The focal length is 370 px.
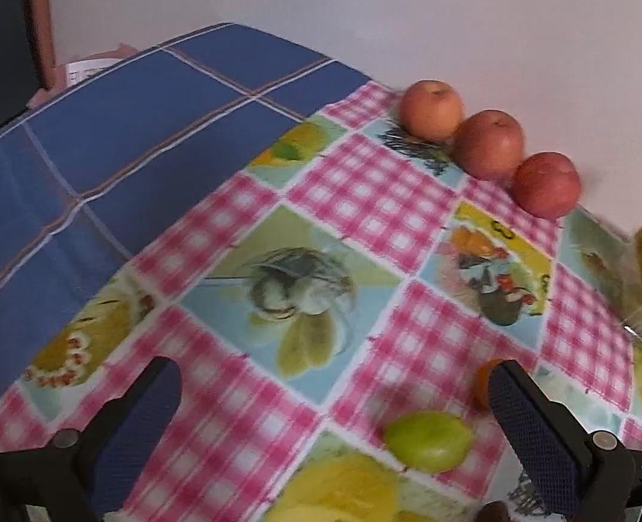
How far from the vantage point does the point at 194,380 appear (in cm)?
20.5

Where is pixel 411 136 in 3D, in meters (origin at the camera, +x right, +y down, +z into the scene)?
(0.101, -0.139, 0.385)

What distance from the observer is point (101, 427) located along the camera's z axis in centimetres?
7.0

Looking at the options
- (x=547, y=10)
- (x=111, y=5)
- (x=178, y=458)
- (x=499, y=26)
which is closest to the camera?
(x=178, y=458)

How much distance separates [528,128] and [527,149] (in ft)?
0.09

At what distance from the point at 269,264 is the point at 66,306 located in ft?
0.50

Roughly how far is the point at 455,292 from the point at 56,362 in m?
0.29

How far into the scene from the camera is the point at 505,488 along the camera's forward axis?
0.19 meters

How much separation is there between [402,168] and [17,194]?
371 millimetres

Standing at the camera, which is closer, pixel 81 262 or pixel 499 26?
pixel 81 262

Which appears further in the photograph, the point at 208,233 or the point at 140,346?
the point at 208,233

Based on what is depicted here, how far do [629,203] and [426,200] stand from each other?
0.969 feet

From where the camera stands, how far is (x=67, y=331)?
0.659 feet

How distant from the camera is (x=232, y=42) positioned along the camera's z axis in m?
0.45

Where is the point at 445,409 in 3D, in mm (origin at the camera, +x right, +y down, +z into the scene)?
(81, 98, 220)

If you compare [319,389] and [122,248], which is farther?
[122,248]

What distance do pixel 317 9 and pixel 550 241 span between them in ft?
1.38

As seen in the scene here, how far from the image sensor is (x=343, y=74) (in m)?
0.44

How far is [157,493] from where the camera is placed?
0.16 metres

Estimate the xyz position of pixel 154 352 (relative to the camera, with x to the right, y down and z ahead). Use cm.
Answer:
(-10.4, 5.7, 20.9)

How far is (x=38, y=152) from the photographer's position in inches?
11.05

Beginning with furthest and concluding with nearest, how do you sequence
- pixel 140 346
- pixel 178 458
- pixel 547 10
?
1. pixel 547 10
2. pixel 140 346
3. pixel 178 458

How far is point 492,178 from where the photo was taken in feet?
1.16
